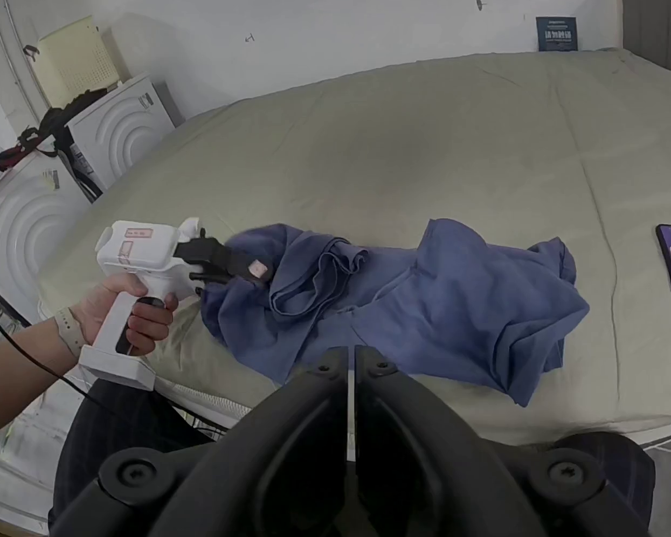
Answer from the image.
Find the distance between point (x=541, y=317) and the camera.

Approximately 19.5 cm.

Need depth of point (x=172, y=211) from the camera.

Approximately 63.8 cm.

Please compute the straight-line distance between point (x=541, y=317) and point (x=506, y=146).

Approximately 35.8 cm.

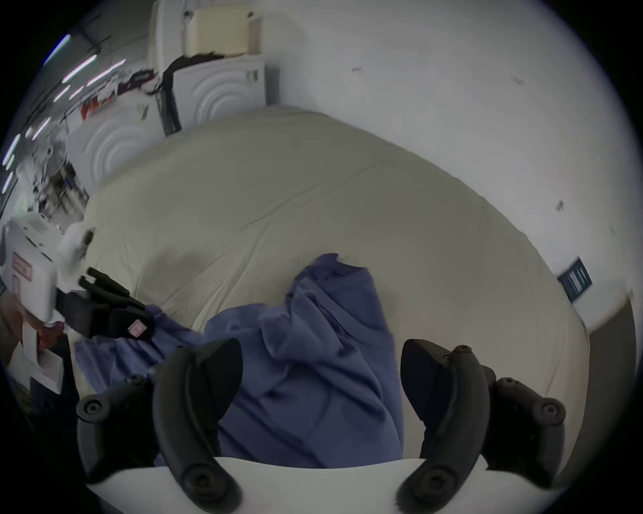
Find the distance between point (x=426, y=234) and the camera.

Approximately 31.1 cm.

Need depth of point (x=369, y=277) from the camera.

Approximately 22.9 cm.

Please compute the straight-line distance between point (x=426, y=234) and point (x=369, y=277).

Approximately 16.8 cm.

